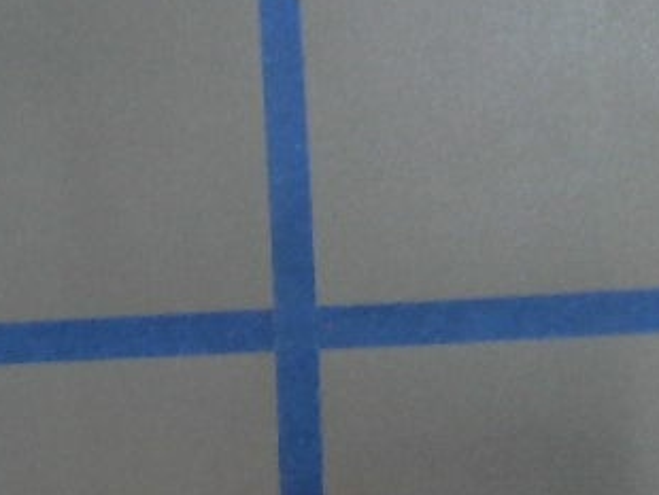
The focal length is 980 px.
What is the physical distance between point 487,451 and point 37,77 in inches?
5.55

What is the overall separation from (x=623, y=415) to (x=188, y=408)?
10.0 cm

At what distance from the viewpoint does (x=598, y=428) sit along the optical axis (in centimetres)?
23.1

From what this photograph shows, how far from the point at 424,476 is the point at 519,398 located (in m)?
0.029

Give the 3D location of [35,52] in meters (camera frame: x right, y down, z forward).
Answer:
(-0.073, -0.049, 0.242)

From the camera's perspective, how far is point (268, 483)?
22.4 centimetres

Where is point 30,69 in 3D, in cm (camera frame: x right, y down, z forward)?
(-7.4, -4.4, 24.1)

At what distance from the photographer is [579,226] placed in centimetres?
24.1

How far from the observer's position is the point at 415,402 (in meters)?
0.231

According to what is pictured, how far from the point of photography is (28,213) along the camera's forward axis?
234 millimetres

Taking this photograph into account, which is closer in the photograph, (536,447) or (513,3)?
(536,447)

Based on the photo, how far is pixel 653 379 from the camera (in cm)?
23.3

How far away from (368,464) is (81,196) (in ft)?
0.308

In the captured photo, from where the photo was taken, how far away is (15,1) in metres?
0.245

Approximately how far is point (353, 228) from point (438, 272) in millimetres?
23

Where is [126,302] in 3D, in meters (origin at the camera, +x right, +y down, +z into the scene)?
(-0.048, 0.013, 0.230)

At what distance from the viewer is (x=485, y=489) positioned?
228 mm

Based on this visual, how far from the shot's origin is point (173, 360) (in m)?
0.228

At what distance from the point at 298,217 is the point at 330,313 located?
24mm
